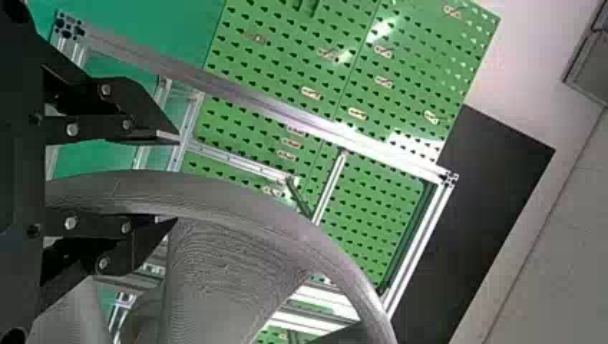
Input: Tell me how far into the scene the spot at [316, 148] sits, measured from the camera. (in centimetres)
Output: 120.8 centimetres
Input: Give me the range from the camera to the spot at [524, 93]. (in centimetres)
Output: 143.1 centimetres
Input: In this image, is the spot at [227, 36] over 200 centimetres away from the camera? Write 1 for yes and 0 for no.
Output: 0
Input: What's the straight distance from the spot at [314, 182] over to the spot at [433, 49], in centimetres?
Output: 70.9 centimetres
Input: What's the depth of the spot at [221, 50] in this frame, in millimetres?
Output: 1069 millimetres
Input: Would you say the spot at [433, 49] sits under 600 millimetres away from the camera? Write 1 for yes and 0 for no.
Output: 0
